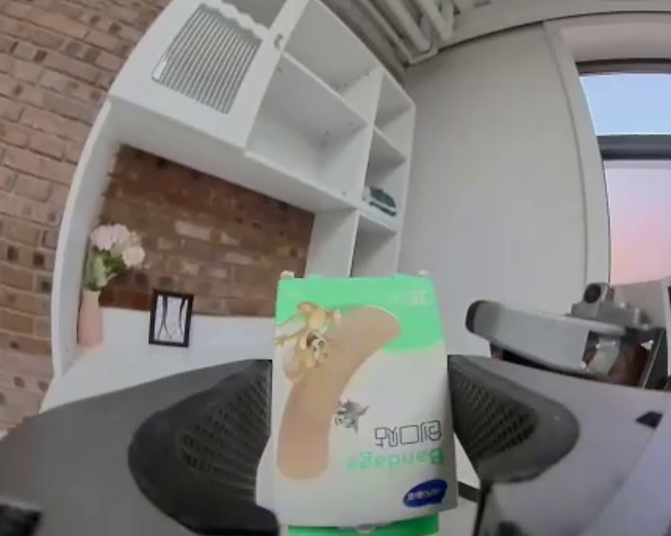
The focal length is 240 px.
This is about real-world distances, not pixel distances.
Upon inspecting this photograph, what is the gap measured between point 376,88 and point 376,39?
3.091 feet

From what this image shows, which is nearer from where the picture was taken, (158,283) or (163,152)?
(163,152)

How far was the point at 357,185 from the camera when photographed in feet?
2.563

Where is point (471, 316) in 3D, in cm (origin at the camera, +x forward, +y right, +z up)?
(14.8, 9.3, -3.6)

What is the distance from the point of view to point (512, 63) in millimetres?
857

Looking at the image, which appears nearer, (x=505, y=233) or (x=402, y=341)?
(x=402, y=341)

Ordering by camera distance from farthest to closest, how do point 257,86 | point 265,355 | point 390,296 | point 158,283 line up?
point 265,355 → point 158,283 → point 257,86 → point 390,296

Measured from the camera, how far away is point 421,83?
50.76 inches

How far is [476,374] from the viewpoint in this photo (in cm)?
7.0

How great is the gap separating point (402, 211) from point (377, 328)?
3.186ft

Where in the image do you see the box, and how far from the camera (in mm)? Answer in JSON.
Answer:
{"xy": [360, 403], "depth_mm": 83}

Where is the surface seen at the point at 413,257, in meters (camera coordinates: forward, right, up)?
(1.216, 0.417, 0.054)

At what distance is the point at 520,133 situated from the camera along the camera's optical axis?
86.1 cm

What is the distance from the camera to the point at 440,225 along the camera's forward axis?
1132 millimetres

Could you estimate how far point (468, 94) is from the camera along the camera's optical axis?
1055 mm

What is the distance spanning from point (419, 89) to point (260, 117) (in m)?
1.249

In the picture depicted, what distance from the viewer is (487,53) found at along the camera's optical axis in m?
0.960

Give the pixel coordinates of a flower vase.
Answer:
(107, 263)

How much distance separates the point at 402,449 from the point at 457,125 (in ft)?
4.963
